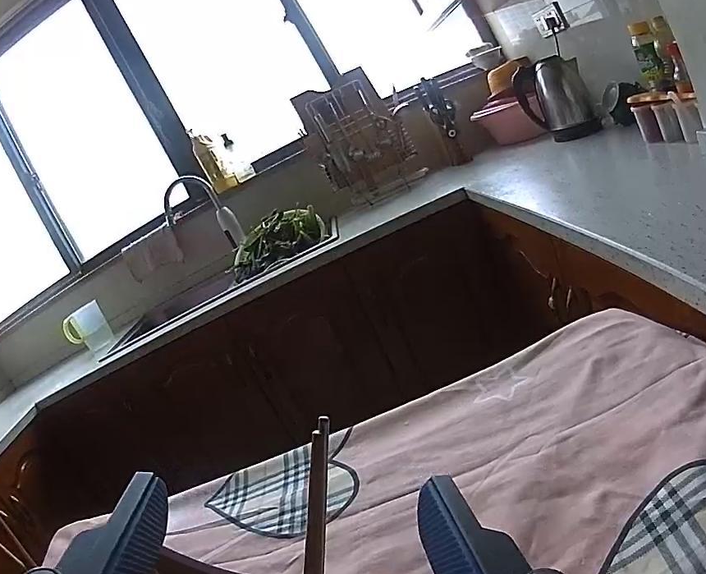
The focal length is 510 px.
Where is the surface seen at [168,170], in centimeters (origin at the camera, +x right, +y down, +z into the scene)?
(-72.7, -48.7, 191.4)

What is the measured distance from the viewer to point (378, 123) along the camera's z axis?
1.55 m

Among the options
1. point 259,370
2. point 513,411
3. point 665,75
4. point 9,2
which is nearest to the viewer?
point 513,411

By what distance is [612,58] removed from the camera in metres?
1.11

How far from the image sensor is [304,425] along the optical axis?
4.608 feet

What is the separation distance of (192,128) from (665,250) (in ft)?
5.89

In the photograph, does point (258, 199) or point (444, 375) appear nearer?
point (444, 375)

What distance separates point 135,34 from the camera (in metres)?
1.76

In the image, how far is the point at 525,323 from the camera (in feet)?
3.82

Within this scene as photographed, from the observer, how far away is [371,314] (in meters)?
1.31

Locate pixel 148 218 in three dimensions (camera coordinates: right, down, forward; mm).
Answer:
(-829, -301, 1957)

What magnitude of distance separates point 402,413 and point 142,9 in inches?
78.14

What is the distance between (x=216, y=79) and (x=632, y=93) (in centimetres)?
148.2

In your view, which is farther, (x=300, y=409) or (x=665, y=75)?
(x=300, y=409)

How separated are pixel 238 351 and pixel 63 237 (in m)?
1.19

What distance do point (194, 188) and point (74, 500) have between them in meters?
1.16

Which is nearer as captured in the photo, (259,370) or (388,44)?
(259,370)

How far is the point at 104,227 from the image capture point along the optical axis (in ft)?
6.42

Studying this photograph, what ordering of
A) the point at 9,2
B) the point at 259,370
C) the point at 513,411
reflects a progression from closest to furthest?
the point at 513,411, the point at 259,370, the point at 9,2

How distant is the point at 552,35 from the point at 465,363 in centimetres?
106.2

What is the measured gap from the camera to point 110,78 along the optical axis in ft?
5.90

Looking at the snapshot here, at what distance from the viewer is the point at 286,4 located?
5.781 ft

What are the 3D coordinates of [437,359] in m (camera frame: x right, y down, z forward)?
(0.233, 0.192, 1.355)
